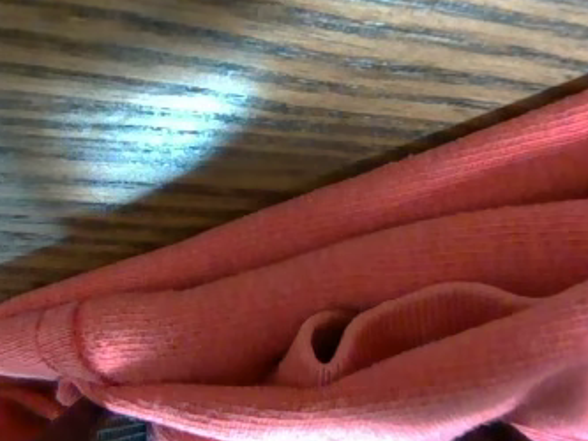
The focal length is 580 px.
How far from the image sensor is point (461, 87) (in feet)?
0.220

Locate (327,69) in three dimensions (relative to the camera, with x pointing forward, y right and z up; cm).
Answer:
(6.4, 0.4, 1.7)

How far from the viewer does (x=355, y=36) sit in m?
0.061

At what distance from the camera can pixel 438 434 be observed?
0.071 m

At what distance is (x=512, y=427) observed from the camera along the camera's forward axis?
0.074 metres

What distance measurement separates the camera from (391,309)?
0.238 feet

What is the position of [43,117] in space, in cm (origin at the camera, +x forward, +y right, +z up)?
(6.4, -2.9, 1.2)

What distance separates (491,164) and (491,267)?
1.3 cm

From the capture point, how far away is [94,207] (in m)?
0.075

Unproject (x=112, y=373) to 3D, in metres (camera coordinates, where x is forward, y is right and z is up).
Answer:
(0.079, -0.025, -0.021)

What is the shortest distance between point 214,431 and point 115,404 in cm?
1.5

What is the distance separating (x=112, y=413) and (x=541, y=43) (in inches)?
2.83

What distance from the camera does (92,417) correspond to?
0.075 meters

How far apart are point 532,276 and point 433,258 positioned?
0.50 inches

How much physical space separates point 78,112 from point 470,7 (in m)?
0.045

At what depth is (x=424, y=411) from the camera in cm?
6.8

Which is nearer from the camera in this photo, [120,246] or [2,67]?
[2,67]

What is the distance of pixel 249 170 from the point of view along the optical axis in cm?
7.3
